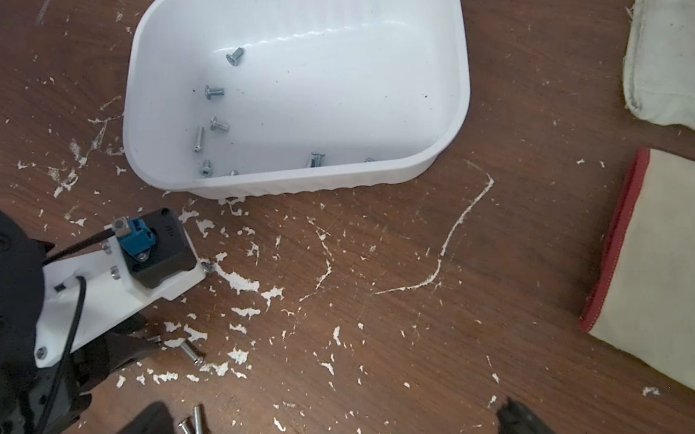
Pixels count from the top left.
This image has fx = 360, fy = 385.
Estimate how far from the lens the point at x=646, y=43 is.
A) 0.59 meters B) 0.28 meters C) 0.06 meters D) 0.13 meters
B) 0.28 meters

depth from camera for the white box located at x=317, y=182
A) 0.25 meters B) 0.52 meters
A) 0.25 meters

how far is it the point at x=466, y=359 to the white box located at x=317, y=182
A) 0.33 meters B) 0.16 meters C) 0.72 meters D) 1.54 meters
B) 0.16 meters

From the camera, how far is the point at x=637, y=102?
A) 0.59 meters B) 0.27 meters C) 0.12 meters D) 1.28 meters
B) 0.27 meters

